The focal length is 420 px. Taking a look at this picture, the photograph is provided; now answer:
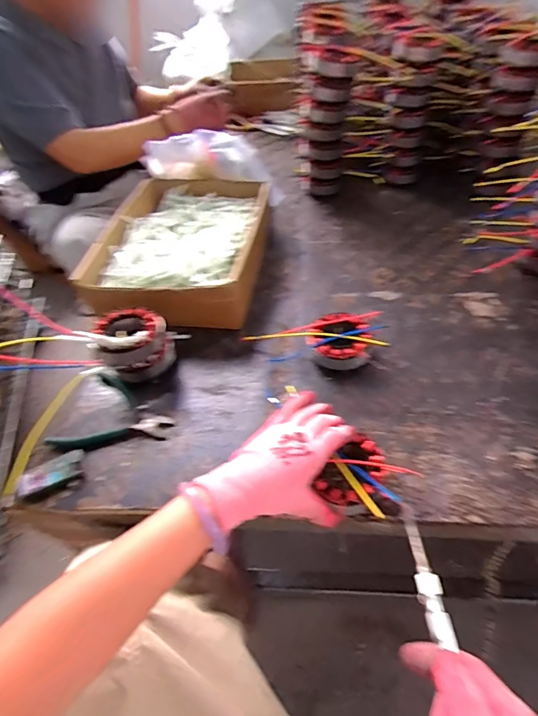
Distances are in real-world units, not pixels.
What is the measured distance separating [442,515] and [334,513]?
11.8 centimetres

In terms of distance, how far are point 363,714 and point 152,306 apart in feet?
2.619

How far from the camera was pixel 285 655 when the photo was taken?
32.49 inches

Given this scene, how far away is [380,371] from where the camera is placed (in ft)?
1.813

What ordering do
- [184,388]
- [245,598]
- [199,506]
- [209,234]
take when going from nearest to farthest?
[199,506] → [184,388] → [209,234] → [245,598]

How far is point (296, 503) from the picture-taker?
40.3 centimetres

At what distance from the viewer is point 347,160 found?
2.716ft

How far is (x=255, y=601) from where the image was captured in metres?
0.774

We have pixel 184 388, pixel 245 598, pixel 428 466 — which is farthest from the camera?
pixel 245 598

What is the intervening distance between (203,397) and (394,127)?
651 mm

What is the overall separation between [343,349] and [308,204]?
441 millimetres

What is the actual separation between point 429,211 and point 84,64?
2.619 ft

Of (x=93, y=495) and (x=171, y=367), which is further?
(x=171, y=367)

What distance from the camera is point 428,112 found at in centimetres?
79.3

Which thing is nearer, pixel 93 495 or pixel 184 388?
pixel 93 495

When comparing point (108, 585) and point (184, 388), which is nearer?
point (108, 585)

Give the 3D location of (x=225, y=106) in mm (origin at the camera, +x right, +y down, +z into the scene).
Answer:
(-89, -539, 878)

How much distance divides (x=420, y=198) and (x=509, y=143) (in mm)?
185

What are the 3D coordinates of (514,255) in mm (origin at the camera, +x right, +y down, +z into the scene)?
(405, -169, 647)

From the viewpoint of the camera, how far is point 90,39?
0.954 metres

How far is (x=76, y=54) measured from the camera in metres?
0.950

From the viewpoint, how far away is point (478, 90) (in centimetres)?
72.5

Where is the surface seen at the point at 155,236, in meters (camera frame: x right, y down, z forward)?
(-0.192, -0.210, 0.728)
